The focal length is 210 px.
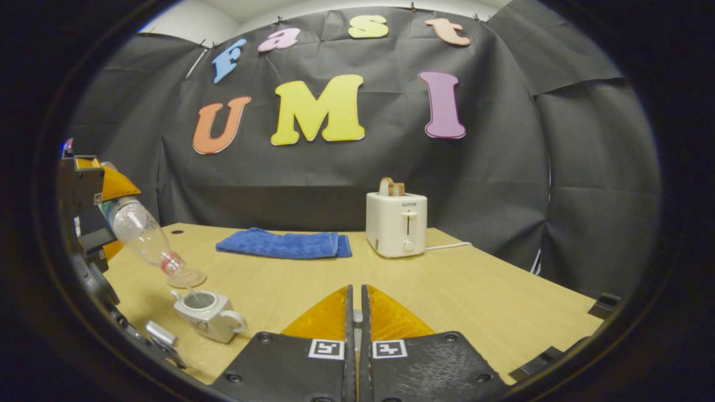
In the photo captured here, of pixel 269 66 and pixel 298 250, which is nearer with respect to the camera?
pixel 298 250

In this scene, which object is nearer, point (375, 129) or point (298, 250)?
point (298, 250)

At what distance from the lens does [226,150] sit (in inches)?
29.89

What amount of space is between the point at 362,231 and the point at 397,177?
0.260 m

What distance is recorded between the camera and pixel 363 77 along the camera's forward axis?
0.684m

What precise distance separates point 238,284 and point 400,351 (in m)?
0.362

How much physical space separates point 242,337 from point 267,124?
0.826 metres

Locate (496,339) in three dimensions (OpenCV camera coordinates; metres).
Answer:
(0.169, 0.184, 0.148)

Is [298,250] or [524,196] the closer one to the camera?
[298,250]

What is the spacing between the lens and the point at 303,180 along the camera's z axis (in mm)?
734

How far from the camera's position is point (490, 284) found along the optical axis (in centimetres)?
30.1

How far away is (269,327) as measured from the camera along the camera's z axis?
201 millimetres

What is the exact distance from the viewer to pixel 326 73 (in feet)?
2.304

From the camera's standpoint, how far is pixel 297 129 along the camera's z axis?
0.732 meters

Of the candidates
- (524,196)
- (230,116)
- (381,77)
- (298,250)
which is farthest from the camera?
(230,116)

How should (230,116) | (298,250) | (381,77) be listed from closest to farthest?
(298,250), (381,77), (230,116)

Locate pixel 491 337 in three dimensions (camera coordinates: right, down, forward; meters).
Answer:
(0.165, 0.184, 0.155)

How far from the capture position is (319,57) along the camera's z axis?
70.7cm

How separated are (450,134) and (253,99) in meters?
0.839

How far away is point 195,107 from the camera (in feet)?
2.491

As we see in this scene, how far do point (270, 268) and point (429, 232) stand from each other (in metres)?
0.558

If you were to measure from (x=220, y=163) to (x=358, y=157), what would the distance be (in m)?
0.613

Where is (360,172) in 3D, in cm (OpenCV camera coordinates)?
(0.9, -11.3, 71.4)
